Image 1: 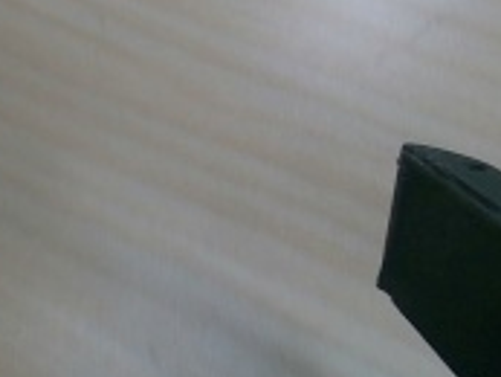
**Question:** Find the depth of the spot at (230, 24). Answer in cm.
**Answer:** approx. 18.5 cm

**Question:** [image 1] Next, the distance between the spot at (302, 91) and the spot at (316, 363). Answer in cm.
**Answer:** approx. 7.2 cm

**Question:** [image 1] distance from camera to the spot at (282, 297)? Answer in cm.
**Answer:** approx. 14.9 cm

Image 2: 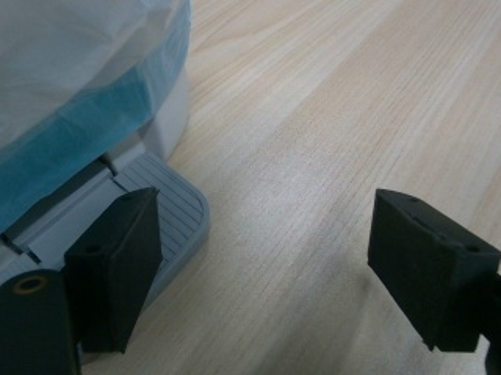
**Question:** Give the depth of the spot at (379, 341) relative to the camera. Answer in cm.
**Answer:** approx. 10.2 cm

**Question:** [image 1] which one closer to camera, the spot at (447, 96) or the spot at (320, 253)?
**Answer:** the spot at (320, 253)

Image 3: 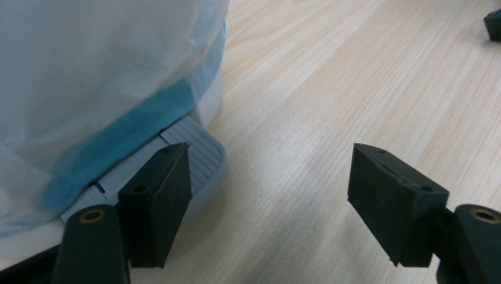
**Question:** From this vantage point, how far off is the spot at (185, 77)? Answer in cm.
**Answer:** approx. 10.8 cm

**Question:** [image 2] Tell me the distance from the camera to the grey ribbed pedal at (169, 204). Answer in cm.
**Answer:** approx. 11.7 cm

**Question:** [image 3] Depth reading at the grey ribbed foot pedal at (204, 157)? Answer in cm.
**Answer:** approx. 10.5 cm

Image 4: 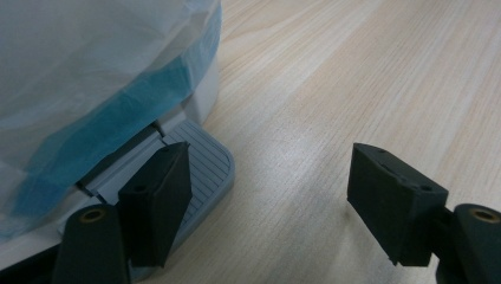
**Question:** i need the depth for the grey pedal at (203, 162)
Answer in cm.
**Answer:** approx. 11.7 cm

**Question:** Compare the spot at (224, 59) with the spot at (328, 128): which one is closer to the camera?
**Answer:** the spot at (328, 128)

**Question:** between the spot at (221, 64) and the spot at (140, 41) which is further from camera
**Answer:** the spot at (221, 64)

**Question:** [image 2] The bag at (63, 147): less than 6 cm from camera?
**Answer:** no

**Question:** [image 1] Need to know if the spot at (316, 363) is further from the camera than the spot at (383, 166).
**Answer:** no

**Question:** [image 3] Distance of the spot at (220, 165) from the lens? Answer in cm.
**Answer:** approx. 10.5 cm

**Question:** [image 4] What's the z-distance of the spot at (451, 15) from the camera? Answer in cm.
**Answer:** approx. 19.5 cm

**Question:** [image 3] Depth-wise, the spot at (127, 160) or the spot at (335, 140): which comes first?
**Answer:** the spot at (127, 160)

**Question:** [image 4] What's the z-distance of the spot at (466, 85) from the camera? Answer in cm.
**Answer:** approx. 15.2 cm

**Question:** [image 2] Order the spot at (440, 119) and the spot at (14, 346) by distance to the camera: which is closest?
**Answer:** the spot at (14, 346)

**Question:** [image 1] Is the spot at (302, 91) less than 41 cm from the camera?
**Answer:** yes

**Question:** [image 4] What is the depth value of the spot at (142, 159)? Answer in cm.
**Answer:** approx. 11.2 cm

